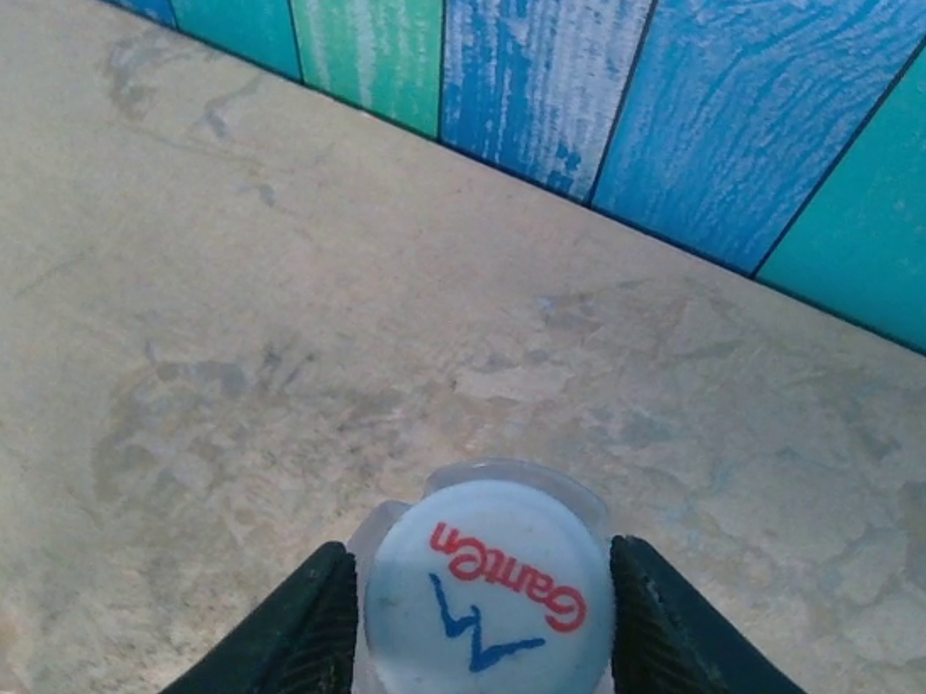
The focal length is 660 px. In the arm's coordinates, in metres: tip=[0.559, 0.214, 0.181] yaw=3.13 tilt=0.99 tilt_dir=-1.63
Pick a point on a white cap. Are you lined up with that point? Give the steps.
White cap: at (490, 615)
Going straight down, the gripper lands at: (483, 574)
Gap right in the picture ≈ 0.000 m
Gap up in the picture ≈ -0.007 m
Picture right, in the arm's axes = (cos(yaw), sin(yaw)) = (cos(3.13), sin(3.13)) = (-1.000, 0.012)
Picture up, in the arm's axes = (-sin(yaw), cos(yaw)) = (-0.012, -1.000)
Move = gap right · picture right + gap up · picture up = 0.000 · (-1.000, 0.012) + (-0.007) · (-0.012, -1.000) = (0.000, 0.007) m
Target = tip + move = (0.559, 0.214) + (0.000, 0.007) = (0.559, 0.221) m
Length of the move = √(0.000² + 0.007²) = 0.007 m
Lined up (within 0.02 m)? 0.007 < 0.02, so yes
